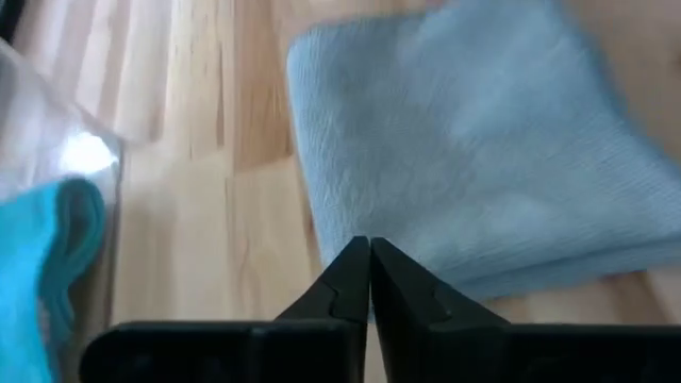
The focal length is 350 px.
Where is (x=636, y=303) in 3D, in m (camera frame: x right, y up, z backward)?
(0.108, -0.040, -0.126)

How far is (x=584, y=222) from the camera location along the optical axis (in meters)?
0.130

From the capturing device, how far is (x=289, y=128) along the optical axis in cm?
20.5

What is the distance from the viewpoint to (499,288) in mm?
135

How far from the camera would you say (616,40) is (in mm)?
169

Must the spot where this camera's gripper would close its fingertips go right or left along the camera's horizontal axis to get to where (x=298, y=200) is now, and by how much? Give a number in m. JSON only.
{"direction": "left", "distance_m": 0.034}

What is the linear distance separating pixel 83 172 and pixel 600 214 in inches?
11.91

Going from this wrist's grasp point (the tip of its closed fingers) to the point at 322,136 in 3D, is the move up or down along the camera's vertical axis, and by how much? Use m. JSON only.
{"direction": "up", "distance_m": 0.046}

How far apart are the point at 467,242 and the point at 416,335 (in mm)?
81

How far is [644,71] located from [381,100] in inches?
4.83

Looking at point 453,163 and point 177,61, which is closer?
point 453,163

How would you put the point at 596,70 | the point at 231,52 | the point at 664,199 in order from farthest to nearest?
the point at 231,52 > the point at 596,70 > the point at 664,199

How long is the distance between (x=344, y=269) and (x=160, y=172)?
186mm

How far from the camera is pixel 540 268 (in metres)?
0.133

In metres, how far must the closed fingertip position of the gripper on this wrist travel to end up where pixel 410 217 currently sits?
0.041

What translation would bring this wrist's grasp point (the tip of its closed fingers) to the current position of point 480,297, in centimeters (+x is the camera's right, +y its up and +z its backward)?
(4.5, -2.2, -2.7)

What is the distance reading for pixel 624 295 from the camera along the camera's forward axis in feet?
0.419

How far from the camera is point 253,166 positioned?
201 millimetres

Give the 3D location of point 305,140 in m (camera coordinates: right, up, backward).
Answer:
(-0.018, 0.026, -0.164)

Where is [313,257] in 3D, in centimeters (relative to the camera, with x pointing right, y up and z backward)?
(-1.5, -3.1, -16.9)

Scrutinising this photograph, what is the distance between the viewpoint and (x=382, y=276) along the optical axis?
82mm

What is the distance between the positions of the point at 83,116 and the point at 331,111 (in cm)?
22.3

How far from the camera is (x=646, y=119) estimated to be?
0.151 m

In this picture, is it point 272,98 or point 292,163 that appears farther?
point 272,98

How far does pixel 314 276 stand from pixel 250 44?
17.6 centimetres

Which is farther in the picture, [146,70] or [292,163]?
[146,70]

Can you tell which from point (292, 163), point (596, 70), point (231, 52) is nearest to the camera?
point (596, 70)
